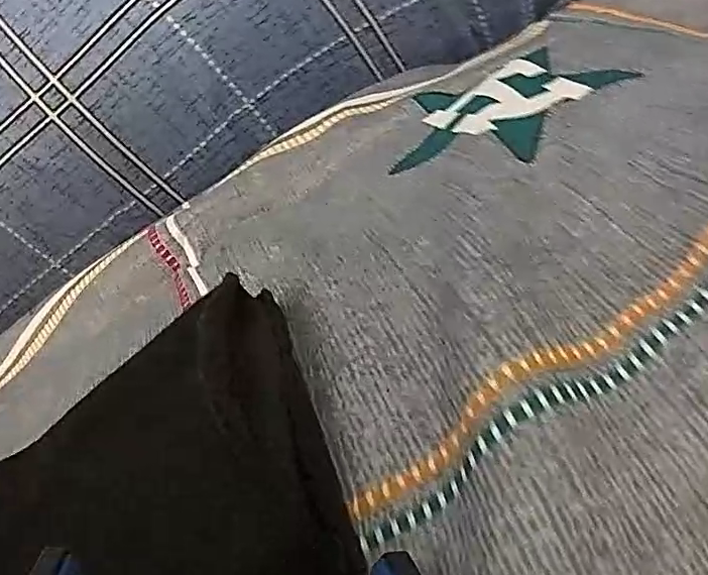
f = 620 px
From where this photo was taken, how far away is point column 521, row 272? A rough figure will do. Estimated at 16cm.
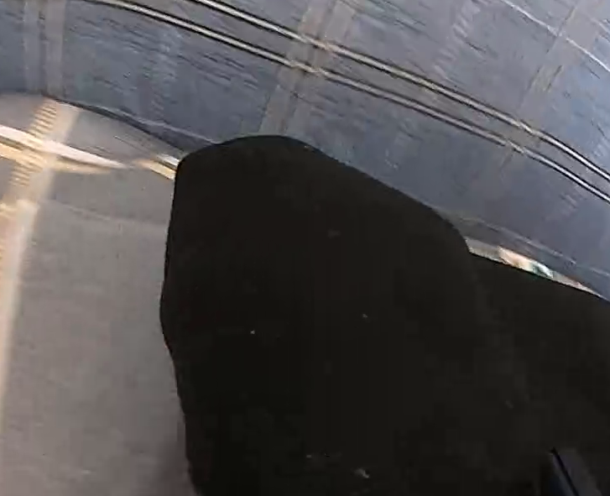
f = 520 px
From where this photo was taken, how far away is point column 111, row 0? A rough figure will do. Estimated at 24cm.
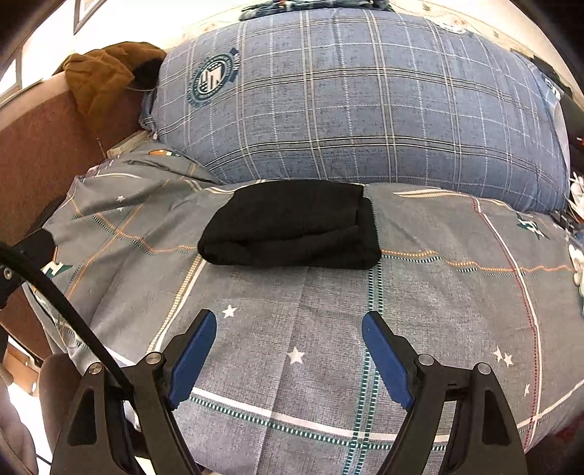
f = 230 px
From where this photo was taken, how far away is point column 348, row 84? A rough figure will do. Estimated at 35cm.
